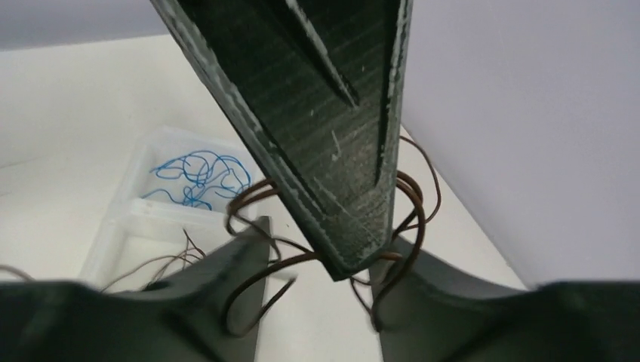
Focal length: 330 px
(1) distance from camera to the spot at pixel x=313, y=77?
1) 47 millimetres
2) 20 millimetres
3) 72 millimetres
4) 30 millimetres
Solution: 3
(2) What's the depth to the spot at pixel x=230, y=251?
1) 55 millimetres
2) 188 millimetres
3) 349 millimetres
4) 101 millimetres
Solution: 4
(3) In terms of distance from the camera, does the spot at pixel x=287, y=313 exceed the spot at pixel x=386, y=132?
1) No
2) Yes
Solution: 2
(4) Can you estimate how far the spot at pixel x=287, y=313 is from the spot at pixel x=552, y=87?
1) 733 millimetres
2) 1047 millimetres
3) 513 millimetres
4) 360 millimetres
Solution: 3
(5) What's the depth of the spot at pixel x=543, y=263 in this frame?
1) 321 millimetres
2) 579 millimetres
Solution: 2
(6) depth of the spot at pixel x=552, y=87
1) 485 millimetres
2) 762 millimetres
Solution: 1
